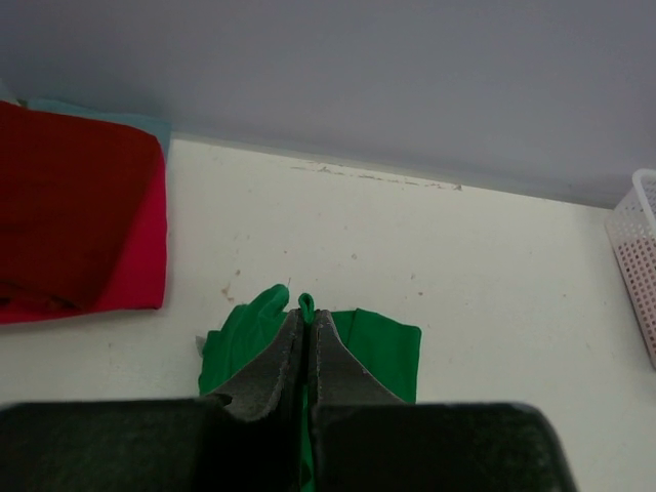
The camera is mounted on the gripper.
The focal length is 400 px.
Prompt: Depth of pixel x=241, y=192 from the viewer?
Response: 22.7 inches

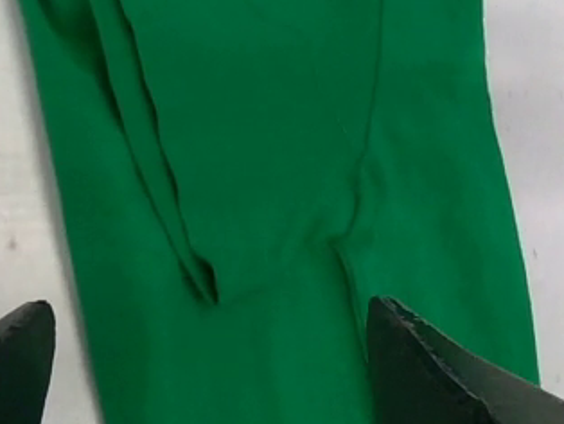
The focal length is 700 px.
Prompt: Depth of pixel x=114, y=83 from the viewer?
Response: 9.4 inches

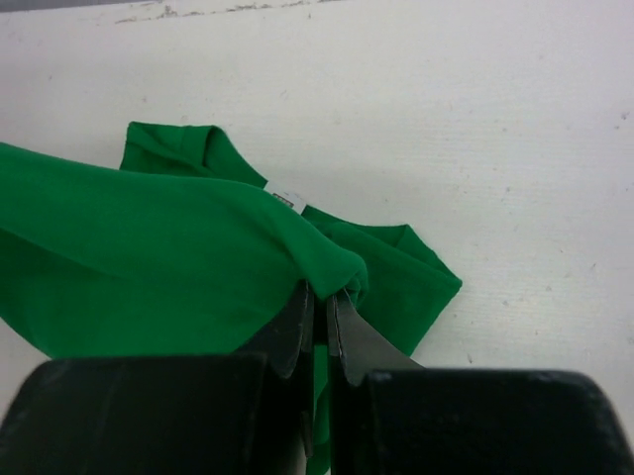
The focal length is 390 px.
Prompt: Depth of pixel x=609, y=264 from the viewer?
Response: 9.1 inches

